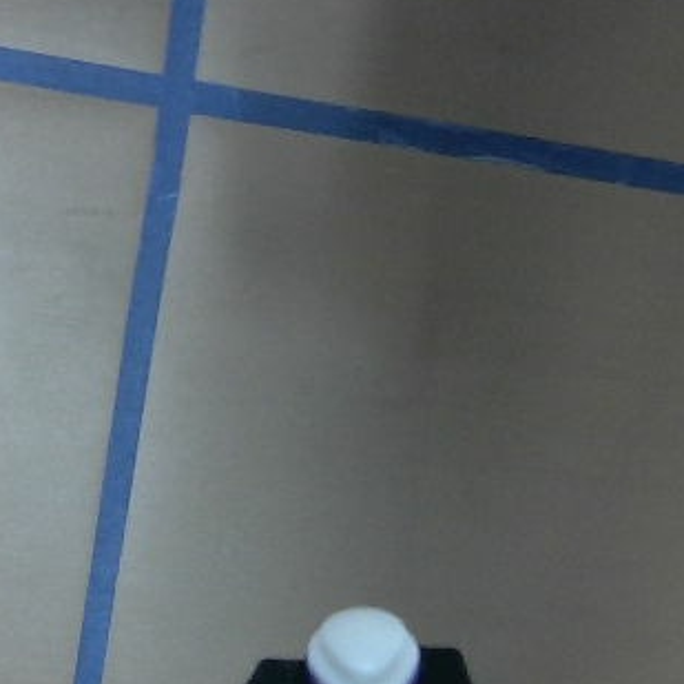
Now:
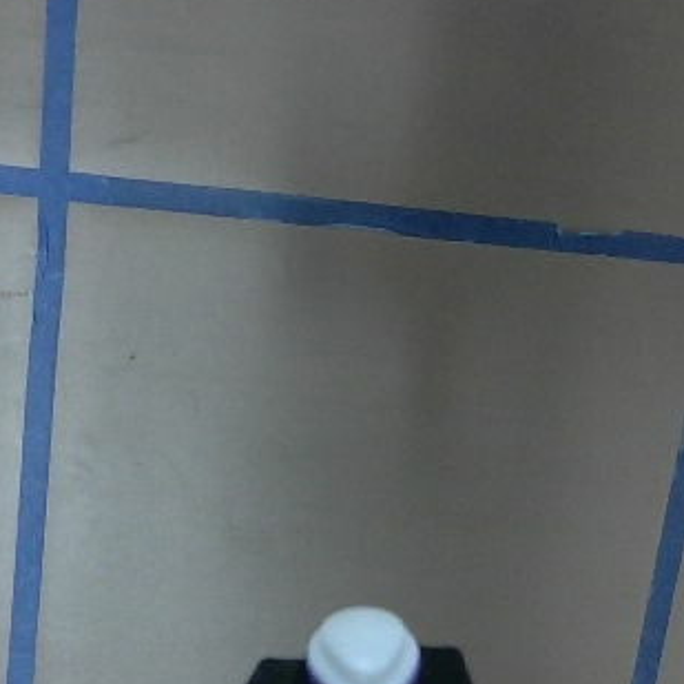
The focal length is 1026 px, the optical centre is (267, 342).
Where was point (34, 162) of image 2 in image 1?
[157, 67]
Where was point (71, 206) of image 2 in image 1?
[194, 120]
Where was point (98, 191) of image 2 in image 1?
[225, 104]
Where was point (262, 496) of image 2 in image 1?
[370, 445]
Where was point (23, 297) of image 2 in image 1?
[131, 218]
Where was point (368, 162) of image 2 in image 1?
[522, 91]
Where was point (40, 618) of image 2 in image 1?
[124, 561]
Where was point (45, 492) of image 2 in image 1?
[139, 429]
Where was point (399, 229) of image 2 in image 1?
[547, 166]
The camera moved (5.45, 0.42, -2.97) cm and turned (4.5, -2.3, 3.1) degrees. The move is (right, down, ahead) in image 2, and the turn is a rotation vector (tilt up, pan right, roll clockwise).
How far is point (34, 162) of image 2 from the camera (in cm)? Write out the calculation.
Match in image 1: (157, 67)
Lens distortion: small
With the camera's turn undone = (157, 67) rotated by (-4.5, 2.3, -3.1) degrees = (188, 158)
Disparity in x = 188 − 34 = 154 px
Pixels from centre = 188 − 267 = -79 px
Depth = (focal length × move right − pixels from centre × move ahead) / disparity = (1026 × 5.45 − (-79) × (-2.97)) / 154 = (5591.7 − 234.63) / 154 = 5357.07 / 154 = 34.8 cm
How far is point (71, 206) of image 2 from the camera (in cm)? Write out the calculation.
Match in image 1: (194, 120)
Lens distortion: small
With the camera's turn undone = (194, 120) rotated by (-4.5, 2.3, -3.1) degrees = (226, 207)
Disparity in x = 226 − 71 = 155 px
Pixels from centre = 226 − 267 = -41 px
Depth = (focal length × move right − pixels from centre × move ahead) / disparity = (1026 × 5.45 − (-41) × (-2.97)) / 155 = (5591.7 − 121.77) / 155 = 5469.93 / 155 = 35.3 cm
